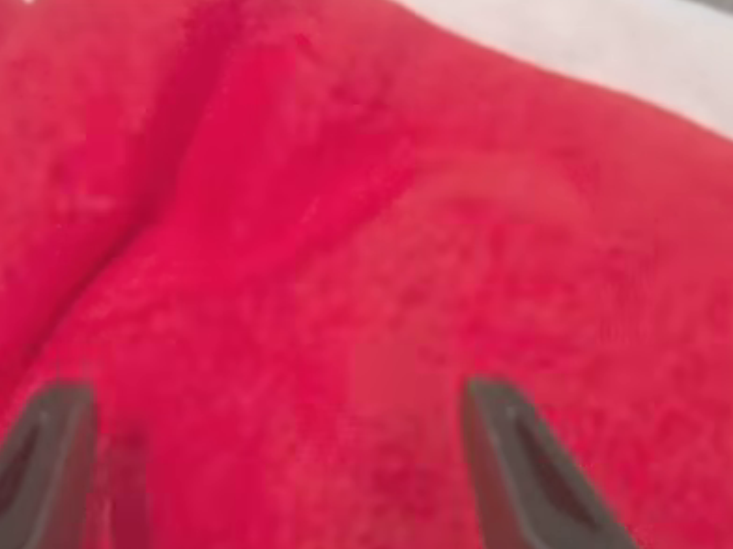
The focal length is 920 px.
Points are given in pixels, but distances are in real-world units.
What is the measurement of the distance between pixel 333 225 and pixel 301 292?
0.041ft

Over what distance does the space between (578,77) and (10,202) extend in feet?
0.297

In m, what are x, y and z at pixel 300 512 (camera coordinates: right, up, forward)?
(-0.009, -0.032, 0.119)

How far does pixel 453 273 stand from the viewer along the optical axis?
13.6 cm

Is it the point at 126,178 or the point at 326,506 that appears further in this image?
the point at 126,178

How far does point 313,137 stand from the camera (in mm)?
145

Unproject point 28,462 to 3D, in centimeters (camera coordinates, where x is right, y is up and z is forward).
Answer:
(-3.4, -1.9, 8.8)

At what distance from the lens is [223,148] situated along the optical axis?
0.147 m

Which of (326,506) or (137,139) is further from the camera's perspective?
(137,139)

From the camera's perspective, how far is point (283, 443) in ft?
0.414

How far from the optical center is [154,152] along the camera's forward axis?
14.3 cm

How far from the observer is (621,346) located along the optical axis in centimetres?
12.8

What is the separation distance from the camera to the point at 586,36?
0.153 meters

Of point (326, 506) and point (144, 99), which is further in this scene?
point (144, 99)

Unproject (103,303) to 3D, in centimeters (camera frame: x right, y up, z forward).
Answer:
(-4.1, -0.5, 14.1)

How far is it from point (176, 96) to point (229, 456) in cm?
5.7

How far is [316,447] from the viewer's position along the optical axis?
0.125m

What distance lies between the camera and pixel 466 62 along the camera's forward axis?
149 mm

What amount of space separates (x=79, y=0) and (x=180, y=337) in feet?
0.183

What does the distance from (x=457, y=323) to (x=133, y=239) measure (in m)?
0.053

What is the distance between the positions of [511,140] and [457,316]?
0.099 ft
